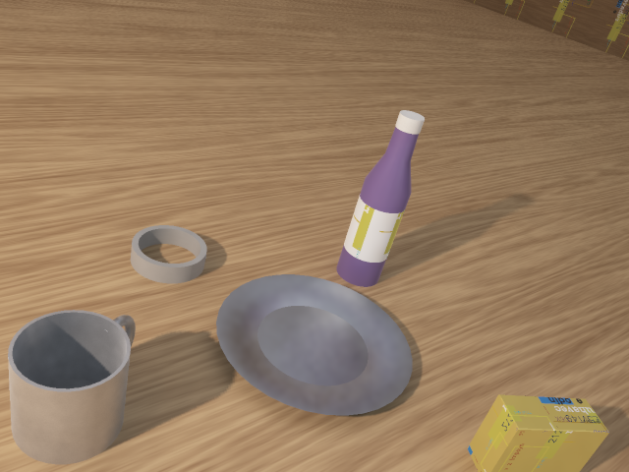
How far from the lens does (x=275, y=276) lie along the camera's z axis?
71.7 cm

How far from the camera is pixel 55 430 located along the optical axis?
1.421 feet

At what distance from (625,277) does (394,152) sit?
1.764 ft

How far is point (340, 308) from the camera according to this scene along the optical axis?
70.8 centimetres

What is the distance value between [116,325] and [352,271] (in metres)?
0.357

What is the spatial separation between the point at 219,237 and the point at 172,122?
0.388 meters

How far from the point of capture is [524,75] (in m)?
2.232

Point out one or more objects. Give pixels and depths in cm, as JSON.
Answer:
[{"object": "plate", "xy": [314, 344], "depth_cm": 64.6}, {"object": "bottle", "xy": [380, 206], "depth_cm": 71.1}, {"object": "box", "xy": [537, 435], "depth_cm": 51.8}]

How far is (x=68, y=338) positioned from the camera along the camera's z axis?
0.496m

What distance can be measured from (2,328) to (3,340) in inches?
0.67

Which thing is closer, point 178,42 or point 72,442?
point 72,442

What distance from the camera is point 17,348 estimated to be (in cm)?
44.9

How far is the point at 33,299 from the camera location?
60.2 cm

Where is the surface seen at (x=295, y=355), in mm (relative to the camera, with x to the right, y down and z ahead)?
(-21, 129, 624)

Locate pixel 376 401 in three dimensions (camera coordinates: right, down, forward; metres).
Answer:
(0.062, 0.166, 0.582)

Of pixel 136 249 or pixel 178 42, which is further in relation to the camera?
pixel 178 42

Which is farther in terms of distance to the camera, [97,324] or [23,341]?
[97,324]

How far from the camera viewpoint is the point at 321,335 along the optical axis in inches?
26.07
